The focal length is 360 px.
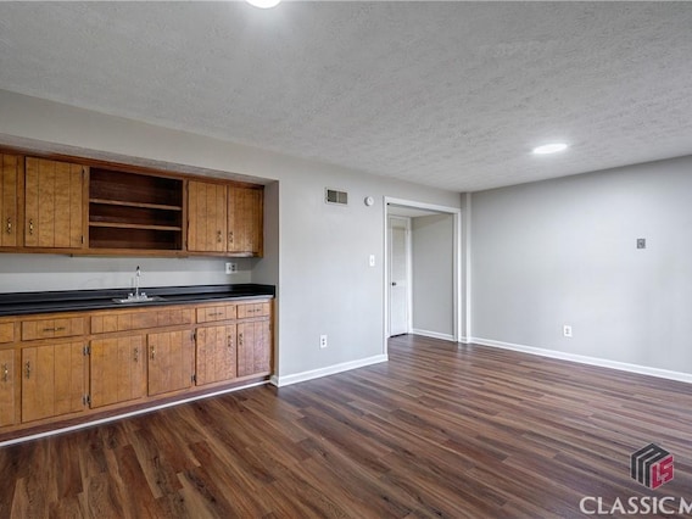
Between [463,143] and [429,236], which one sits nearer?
[463,143]

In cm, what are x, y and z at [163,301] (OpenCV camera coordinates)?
(-164, 38, 321)

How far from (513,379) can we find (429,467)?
214 cm

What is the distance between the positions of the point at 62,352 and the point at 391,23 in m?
3.13

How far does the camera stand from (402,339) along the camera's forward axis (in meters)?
6.06

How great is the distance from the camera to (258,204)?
4.00 meters

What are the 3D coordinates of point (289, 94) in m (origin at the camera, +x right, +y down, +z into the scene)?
(-0.39, -1.13, 2.47)

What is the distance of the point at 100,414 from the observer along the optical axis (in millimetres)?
2879

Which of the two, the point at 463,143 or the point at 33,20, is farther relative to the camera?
the point at 463,143

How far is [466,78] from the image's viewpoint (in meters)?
2.26

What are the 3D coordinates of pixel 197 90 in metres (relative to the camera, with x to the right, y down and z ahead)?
(-1.00, -1.14, 2.42)

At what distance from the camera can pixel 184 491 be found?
2.03m

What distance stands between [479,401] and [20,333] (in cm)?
373

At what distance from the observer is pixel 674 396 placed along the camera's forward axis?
137 inches

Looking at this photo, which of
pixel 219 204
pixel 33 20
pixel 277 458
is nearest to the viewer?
pixel 33 20

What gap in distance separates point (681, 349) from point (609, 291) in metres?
0.86

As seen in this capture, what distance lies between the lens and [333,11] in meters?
1.66

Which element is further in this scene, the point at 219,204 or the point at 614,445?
the point at 219,204

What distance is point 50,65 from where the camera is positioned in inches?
82.6

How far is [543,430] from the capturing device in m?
2.78

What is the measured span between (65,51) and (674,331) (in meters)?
5.81

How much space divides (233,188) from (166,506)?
2.82 meters

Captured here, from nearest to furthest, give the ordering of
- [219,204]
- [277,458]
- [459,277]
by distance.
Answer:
1. [277,458]
2. [219,204]
3. [459,277]
